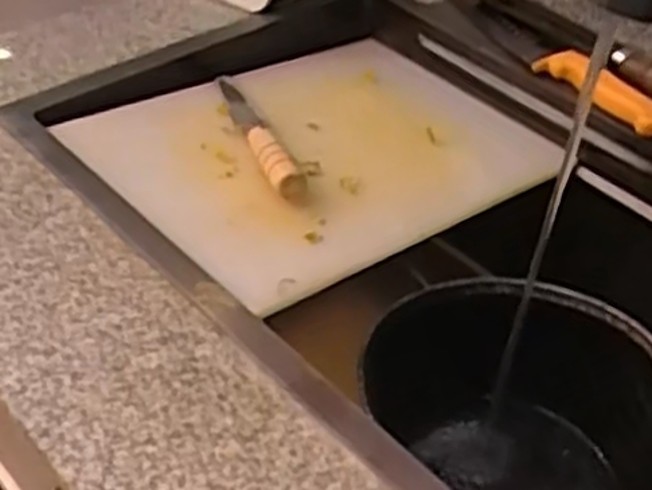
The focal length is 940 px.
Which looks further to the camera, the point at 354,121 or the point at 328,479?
the point at 354,121

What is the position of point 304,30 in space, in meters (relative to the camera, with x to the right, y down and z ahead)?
(-0.019, -0.194, 0.858)

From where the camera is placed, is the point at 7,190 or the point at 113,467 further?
the point at 7,190

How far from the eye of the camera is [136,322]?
1.946 ft

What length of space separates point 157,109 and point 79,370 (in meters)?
0.30

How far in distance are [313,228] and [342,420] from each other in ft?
0.61

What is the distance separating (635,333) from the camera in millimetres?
688

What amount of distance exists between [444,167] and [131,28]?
12.01 inches

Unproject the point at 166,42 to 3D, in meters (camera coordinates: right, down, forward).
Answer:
(-0.139, -0.176, 0.830)

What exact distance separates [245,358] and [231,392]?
26 mm

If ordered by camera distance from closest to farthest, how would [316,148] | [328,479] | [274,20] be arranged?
[328,479] < [316,148] < [274,20]

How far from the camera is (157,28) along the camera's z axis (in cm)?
83.5

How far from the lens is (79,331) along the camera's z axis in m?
0.59

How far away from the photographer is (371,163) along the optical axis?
0.75 meters

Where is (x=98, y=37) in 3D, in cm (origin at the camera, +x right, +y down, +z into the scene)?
(-19.1, -17.4, 80.1)

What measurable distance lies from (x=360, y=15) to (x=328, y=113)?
0.13m

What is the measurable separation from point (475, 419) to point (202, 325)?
299 mm

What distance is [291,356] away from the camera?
572mm

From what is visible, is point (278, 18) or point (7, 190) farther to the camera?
point (278, 18)

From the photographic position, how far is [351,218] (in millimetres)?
698

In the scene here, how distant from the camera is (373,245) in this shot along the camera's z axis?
66.8 centimetres

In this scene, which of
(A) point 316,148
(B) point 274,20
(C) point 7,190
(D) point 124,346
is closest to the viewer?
(D) point 124,346

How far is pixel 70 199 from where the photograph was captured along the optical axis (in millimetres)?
678
